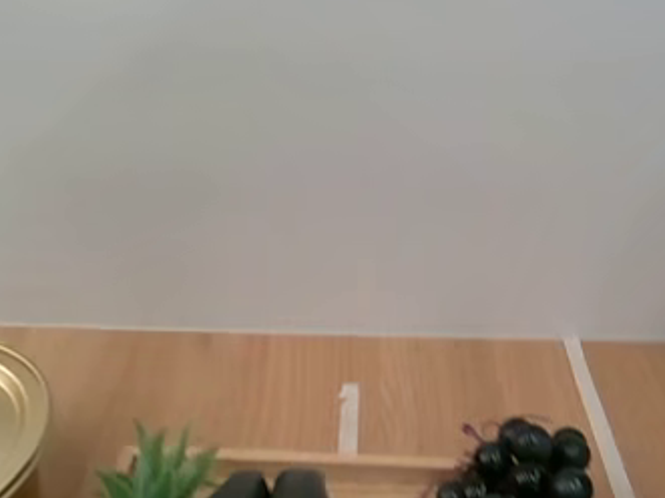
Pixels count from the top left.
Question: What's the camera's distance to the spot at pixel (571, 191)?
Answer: 519 millimeters or so.

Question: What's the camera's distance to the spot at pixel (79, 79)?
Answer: 497 millimeters or so.

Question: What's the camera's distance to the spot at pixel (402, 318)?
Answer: 579 millimeters or so.

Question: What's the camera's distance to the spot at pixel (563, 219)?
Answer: 530 millimeters or so.

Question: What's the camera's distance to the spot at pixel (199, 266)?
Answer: 566 millimeters or so.

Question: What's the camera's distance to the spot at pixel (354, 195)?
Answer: 529 millimeters or so.

